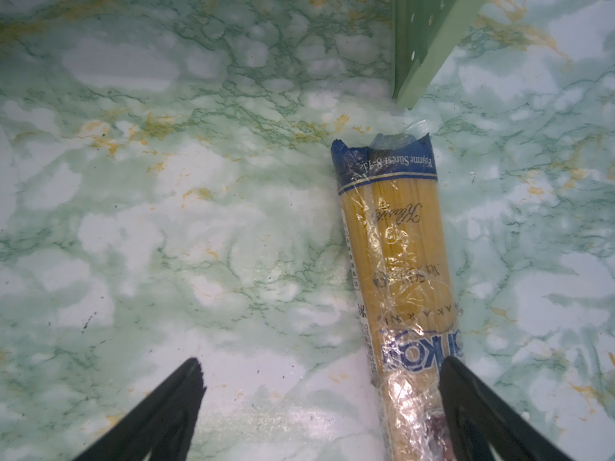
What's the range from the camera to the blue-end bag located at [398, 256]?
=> It's roughly 15.7 cm from the lens.
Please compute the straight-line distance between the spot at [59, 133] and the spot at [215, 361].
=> Best guess: 19.3 cm.
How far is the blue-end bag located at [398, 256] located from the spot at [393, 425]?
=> Estimated: 9.5 cm.
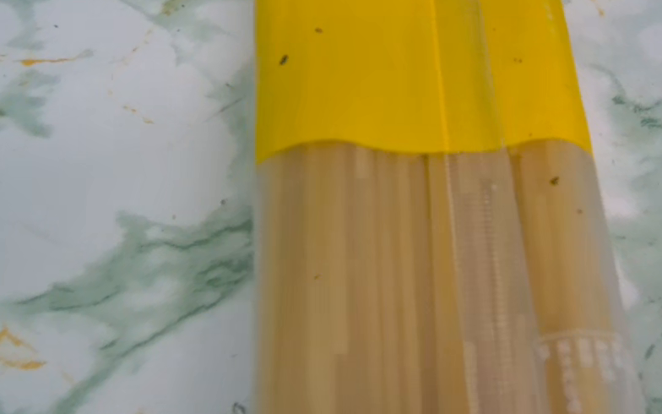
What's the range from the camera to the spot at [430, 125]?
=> It's roughly 10.5 cm from the lens.
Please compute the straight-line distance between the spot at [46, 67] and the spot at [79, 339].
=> Best guess: 7.2 cm.
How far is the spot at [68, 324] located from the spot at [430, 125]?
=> Estimated: 8.4 cm.
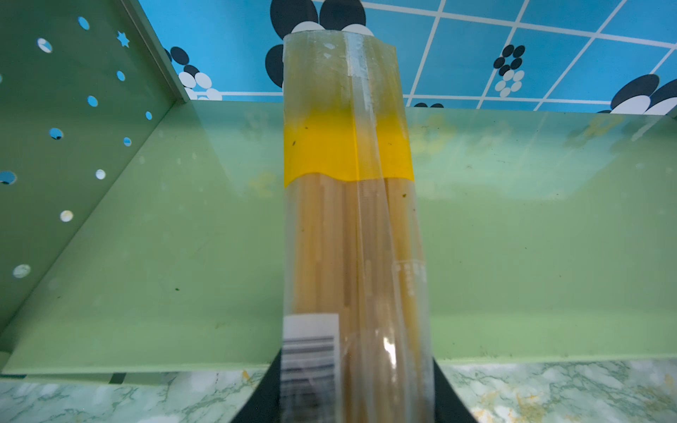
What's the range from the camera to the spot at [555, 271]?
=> It's roughly 13.8 cm from the lens.
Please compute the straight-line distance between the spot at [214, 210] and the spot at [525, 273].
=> Best guess: 19.1 cm.
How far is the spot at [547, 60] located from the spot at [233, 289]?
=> Estimated: 43.7 cm.
